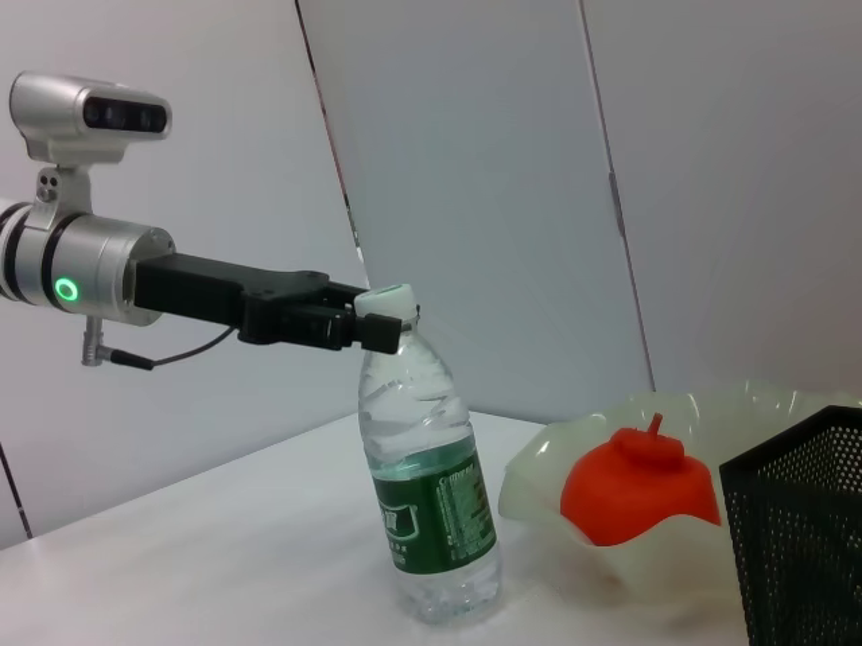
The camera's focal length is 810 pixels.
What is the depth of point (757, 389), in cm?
53.7
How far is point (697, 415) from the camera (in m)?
0.552
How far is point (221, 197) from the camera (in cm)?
86.9
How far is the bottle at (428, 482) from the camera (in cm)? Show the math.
Physical span ≈ 17.7 cm
Edges: (382, 290), (461, 614)
Span in the image = √((461 − 382)² + (614 − 290)²) = 333 px
Distance from the camera = focal length × physical span / span in the image = 810 × 17.7 / 333 = 43.1 cm
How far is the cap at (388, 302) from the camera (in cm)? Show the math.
Physical span ≈ 3.2 cm
Edges: (354, 302), (415, 302)
Span in the image = 415 − 354 = 61 px
Distance from the camera = focal length × physical span / span in the image = 810 × 3.2 / 61 = 42.5 cm
